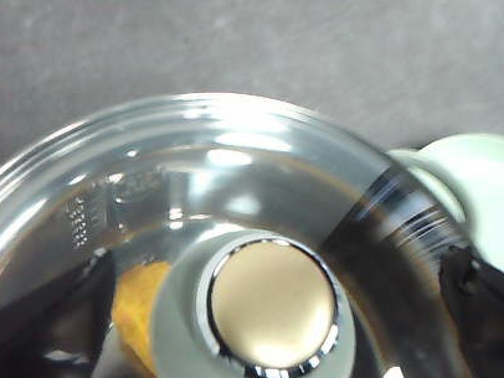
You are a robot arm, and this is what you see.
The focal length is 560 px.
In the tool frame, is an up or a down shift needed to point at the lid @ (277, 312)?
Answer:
down
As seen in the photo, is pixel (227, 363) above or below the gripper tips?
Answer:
below
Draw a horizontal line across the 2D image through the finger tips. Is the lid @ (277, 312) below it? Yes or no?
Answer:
yes
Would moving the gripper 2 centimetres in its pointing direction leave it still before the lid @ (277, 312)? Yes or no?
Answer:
yes
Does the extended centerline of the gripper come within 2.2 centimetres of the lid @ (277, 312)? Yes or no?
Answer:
no
